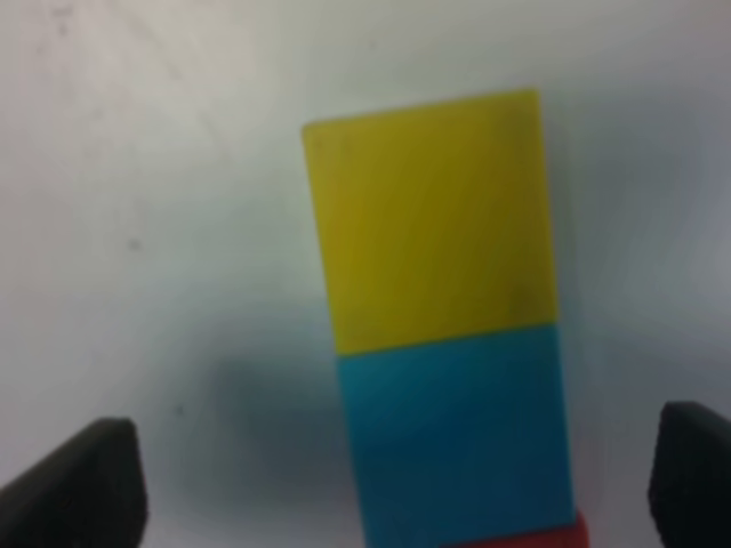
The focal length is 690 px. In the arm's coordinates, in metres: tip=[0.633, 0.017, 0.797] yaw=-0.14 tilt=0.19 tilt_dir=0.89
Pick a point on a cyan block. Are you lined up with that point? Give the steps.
Cyan block: at (458, 422)
Going straight down, the gripper lands at: (377, 413)
Gap right in the picture ~ 0.017 m
Gap up in the picture ~ -0.003 m
Picture right, in the arm's axes = (cos(yaw), sin(yaw)) = (cos(-0.14), sin(-0.14)) = (0.990, -0.140)
Picture up, in the arm's axes = (-sin(yaw), cos(yaw)) = (0.140, 0.990)
Move = gap right * picture right + gap up * picture up = 0.017 * (0.990, -0.140) + (-0.003) * (0.140, 0.990) = (0.016, -0.005) m
Target = tip + move = (0.633, 0.017) + (0.016, -0.005) = (0.649, 0.012) m
Length of the move = sqrt(0.016**2 + (-0.005)**2) = 0.017 m
Lined up (within 0.02 m)? 0.017 < 0.02, so yes
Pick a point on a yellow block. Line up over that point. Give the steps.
Yellow block: at (430, 194)
Going straight down, the gripper lands at: (377, 413)
Gap right in the picture ~ 0.011 m
Gap up in the picture ~ 0.043 m
Picture right, in the arm's axes = (cos(yaw), sin(yaw)) = (cos(-0.14), sin(-0.14)) = (0.990, -0.140)
Picture up, in the arm's axes = (-sin(yaw), cos(yaw)) = (0.140, 0.990)
Move = gap right * picture right + gap up * picture up = 0.011 * (0.990, -0.140) + 0.043 * (0.140, 0.990) = (0.017, 0.041) m
Target = tip + move = (0.633, 0.017) + (0.017, 0.041) = (0.650, 0.058) m
Length of the move = sqrt(0.017**2 + 0.041**2) = 0.044 m
Lined up already (within 0.02 m)? 0.044 >= 0.02, so no
